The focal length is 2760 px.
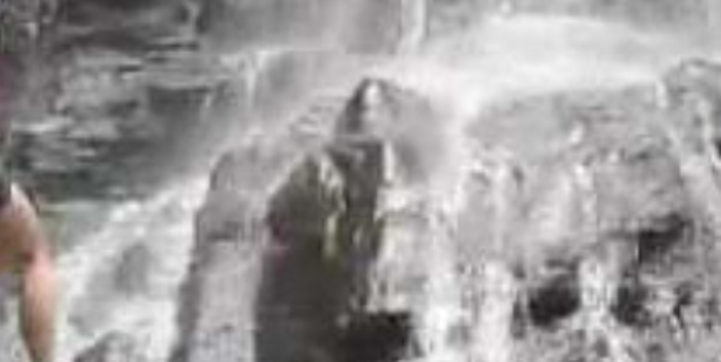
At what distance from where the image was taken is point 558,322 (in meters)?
10.2

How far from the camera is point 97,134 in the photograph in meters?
13.0

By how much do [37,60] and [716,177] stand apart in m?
4.26

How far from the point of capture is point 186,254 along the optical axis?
11668 mm

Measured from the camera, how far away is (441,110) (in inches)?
454

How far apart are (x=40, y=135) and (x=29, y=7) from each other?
1.10 metres

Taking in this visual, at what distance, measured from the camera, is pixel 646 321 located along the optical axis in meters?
10.1

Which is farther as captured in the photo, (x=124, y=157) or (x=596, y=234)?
(x=124, y=157)

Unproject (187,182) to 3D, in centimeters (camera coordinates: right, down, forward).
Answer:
(-80, 1, 1275)

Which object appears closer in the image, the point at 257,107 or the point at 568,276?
the point at 568,276

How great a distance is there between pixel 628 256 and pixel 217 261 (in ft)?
5.36

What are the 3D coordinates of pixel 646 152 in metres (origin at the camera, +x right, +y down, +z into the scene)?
(1.11, -0.11, 10.81)

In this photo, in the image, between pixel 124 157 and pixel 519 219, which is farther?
pixel 124 157

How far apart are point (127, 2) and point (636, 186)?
4108 millimetres

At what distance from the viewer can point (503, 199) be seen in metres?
10.8

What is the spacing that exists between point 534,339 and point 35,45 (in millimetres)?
4446

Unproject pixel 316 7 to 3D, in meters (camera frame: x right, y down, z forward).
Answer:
(-0.23, -0.89, 14.23)

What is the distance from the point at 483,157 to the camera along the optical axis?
11.1m

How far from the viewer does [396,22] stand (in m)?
14.0

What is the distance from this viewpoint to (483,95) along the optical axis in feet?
39.1

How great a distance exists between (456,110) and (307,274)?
1399 mm
